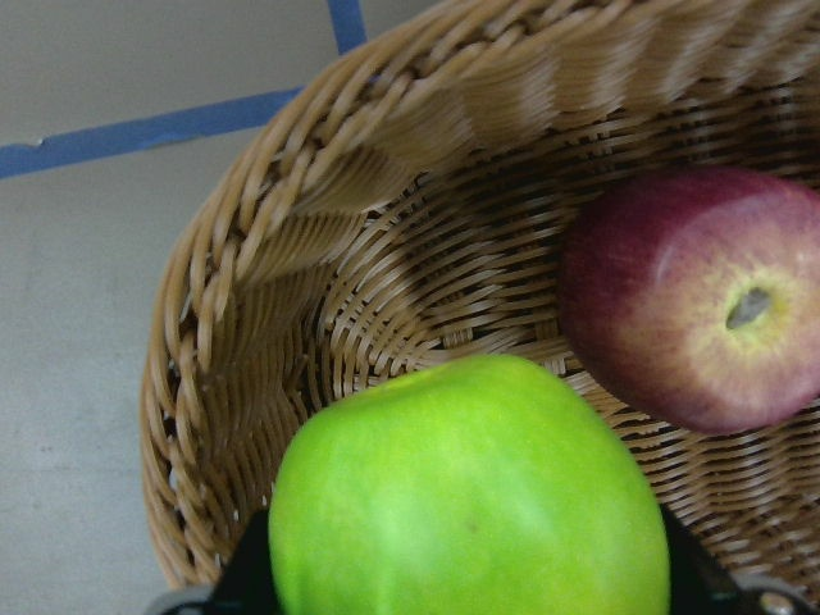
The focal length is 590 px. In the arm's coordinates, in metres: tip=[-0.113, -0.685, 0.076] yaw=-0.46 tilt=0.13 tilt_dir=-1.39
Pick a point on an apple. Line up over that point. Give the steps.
Apple: at (463, 487)
Going straight down, the gripper lands at: (432, 431)
Offset right in the picture: about -0.003 m
Offset up in the picture: about 0.029 m (measured parallel to the ground, though from here the point appears below the landing spot)
Picture right, in the arm's axes = (cos(yaw), sin(yaw)) = (cos(-0.46), sin(-0.46)) = (0.896, -0.444)
Picture up, in the arm's axes = (-sin(yaw), cos(yaw)) = (0.444, 0.896)
Move = offset right * picture right + offset up * picture up = -0.003 * (0.896, -0.444) + 0.029 * (0.444, 0.896) = (0.010, 0.027) m
New position = tip + move = (-0.113, -0.685) + (0.010, 0.027) = (-0.103, -0.658) m
Length of the move = sqrt(0.010^2 + 0.027^2) = 0.029 m
Lined up before moving (within 0.02 m)? 0.029 >= 0.02, so no
